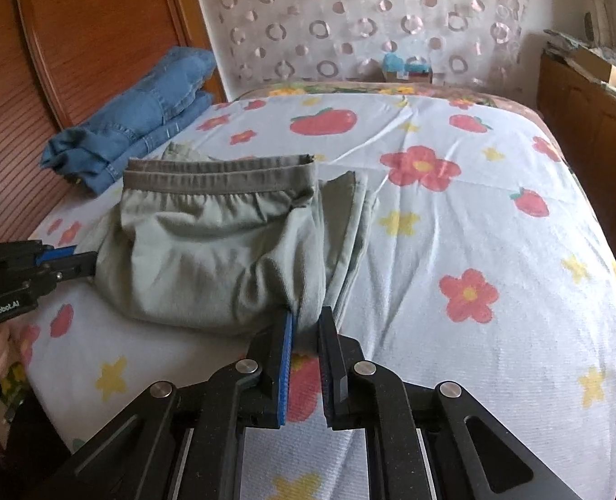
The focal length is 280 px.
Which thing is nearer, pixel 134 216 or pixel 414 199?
pixel 134 216

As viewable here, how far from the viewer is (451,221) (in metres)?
0.166

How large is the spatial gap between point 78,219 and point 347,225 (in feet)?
1.092

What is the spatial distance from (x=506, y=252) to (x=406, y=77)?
1.737m

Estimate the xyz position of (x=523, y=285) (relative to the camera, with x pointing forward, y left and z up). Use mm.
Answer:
(124, -123, -22)

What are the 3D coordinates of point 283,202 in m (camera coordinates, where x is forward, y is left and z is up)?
(0.154, 0.014, 0.026)

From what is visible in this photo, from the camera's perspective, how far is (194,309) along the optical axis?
133 mm

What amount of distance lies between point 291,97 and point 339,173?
0.231m

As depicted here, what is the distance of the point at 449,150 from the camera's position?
22.1 centimetres

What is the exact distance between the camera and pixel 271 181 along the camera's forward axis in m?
0.155

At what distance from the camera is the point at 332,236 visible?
15.3 centimetres

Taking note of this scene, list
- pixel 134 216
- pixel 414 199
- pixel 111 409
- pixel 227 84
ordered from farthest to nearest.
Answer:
1. pixel 227 84
2. pixel 414 199
3. pixel 134 216
4. pixel 111 409

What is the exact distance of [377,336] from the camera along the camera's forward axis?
4.96 inches

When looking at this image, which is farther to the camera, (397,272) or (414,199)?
(414,199)

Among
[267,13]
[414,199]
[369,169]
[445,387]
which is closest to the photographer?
[445,387]

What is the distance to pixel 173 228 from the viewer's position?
0.511ft

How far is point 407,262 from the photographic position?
151 millimetres

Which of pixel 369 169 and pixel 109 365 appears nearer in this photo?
pixel 109 365

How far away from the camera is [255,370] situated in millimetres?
75

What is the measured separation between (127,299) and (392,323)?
15.7cm

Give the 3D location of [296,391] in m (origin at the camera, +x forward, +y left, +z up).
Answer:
(0.114, 0.005, -0.063)

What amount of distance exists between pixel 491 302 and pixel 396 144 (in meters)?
0.169

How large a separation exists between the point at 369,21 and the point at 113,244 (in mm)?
1979
